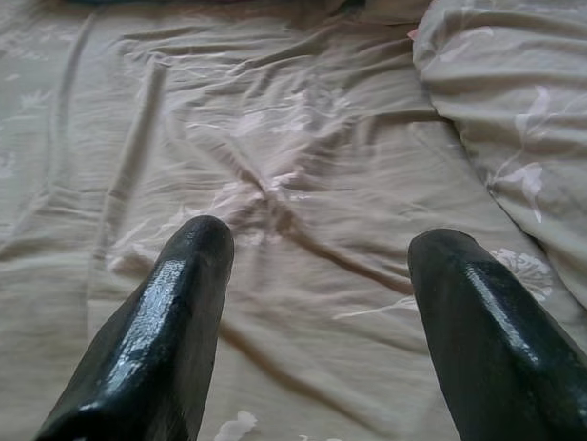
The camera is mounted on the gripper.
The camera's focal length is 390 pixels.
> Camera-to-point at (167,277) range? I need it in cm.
about 7 cm
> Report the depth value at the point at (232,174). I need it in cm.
about 43 cm
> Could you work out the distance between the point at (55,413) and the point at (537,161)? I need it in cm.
about 37 cm
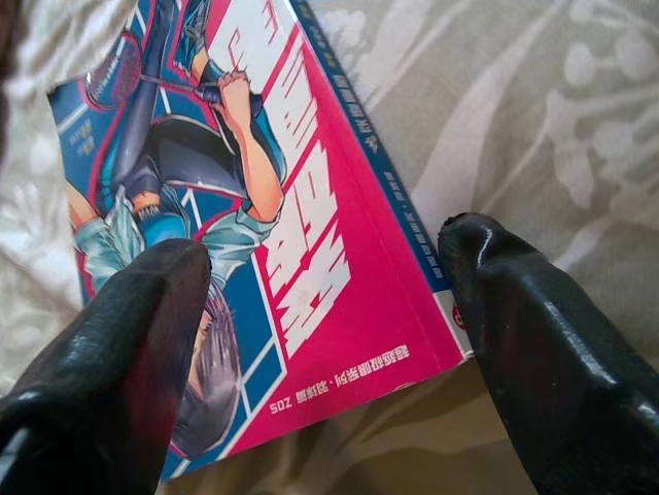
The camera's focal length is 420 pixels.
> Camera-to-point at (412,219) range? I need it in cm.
about 10 cm
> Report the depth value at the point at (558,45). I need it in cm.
about 9 cm
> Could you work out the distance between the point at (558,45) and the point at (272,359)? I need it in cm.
about 11 cm
